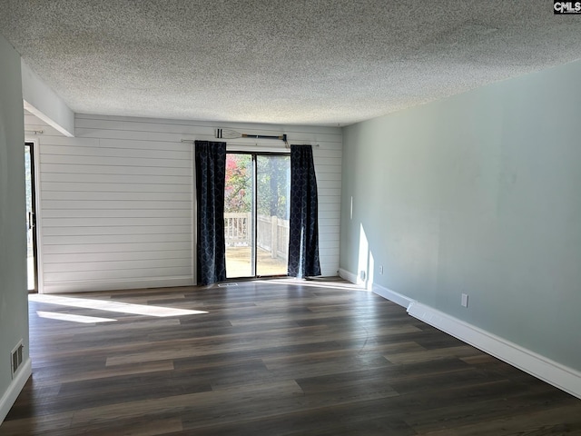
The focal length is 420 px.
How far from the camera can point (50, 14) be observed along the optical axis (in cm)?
233

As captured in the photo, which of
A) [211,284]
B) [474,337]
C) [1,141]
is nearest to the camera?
[1,141]

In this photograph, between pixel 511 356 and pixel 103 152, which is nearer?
pixel 511 356

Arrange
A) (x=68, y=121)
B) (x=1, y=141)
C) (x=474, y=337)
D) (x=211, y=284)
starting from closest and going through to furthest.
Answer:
(x=1, y=141) → (x=474, y=337) → (x=68, y=121) → (x=211, y=284)

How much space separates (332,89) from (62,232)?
156 inches

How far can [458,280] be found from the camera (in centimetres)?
416

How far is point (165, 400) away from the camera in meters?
2.81

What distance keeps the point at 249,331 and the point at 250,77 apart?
239 cm

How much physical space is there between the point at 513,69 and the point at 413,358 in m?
2.44

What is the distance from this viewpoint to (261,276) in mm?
6574

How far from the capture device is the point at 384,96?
4309 millimetres

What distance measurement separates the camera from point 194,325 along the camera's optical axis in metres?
4.32

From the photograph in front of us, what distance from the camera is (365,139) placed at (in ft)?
19.5

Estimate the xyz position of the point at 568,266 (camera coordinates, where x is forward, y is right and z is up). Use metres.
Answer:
(3.04, 2.00, -0.35)

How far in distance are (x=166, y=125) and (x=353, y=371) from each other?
165 inches

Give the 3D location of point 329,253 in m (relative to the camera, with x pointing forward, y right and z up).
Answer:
(6.78, 0.62, -0.58)

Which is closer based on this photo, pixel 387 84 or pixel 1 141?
pixel 1 141

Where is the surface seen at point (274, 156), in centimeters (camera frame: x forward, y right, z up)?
(644, -24, 94)

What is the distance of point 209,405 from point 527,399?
2.15 metres

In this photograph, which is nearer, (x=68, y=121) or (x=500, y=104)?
(x=500, y=104)

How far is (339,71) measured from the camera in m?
3.37

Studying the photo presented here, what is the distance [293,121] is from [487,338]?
370 cm

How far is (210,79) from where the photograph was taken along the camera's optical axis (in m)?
3.67
